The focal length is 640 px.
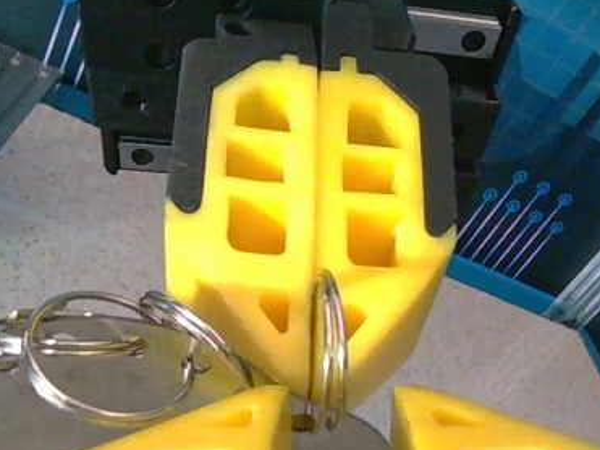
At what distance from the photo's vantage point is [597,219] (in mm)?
822

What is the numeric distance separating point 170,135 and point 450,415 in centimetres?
10.5

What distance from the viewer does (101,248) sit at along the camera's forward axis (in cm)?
52.1

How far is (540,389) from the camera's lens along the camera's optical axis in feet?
2.221

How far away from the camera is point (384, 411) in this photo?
1.738ft

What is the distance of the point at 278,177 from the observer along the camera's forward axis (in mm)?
115

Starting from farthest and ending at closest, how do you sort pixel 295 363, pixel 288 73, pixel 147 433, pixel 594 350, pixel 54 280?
1. pixel 594 350
2. pixel 54 280
3. pixel 288 73
4. pixel 295 363
5. pixel 147 433

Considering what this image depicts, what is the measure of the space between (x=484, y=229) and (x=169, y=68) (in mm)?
746

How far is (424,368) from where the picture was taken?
23.92 inches

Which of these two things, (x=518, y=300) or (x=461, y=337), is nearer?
(x=461, y=337)

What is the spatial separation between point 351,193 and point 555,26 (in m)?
0.661

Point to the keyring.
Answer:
(330,353)

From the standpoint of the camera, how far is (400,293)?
0.105 m

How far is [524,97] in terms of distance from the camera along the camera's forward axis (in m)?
0.730

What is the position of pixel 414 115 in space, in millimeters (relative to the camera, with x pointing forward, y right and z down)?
(119, 22, -21)

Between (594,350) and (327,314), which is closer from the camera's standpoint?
(327,314)

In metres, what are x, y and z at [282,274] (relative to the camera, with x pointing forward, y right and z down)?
(0.102, -0.003, 0.008)
